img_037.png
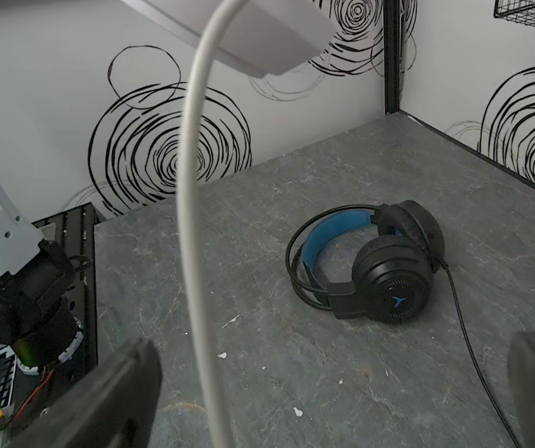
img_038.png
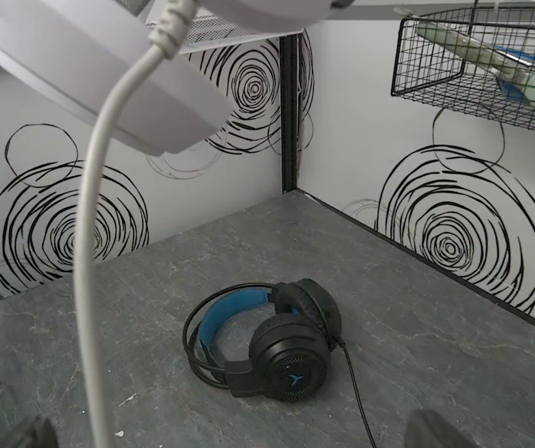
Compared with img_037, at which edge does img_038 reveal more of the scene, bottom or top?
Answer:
Top
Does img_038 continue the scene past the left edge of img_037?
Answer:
No
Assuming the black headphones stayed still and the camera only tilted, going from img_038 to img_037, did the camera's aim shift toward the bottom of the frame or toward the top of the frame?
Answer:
Toward the bottom of the frame
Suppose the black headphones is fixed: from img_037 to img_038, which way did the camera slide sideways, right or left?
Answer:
Right
